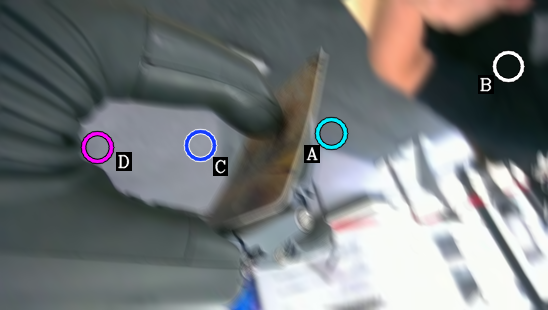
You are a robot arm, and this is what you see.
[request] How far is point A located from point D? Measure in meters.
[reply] About 2.04 m, straight-line.
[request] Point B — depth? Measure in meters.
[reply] Estimated at 0.58 m.
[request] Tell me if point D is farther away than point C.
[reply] no
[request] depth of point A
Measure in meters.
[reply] About 2.79 m from the camera.
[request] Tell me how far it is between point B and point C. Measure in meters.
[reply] ~2.13 m
